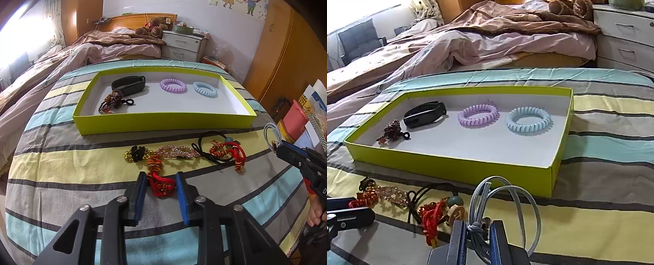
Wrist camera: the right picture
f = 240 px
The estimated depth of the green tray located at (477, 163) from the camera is 19 cm.
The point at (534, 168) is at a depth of 17 cm.
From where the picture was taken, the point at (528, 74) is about 43 cm away.
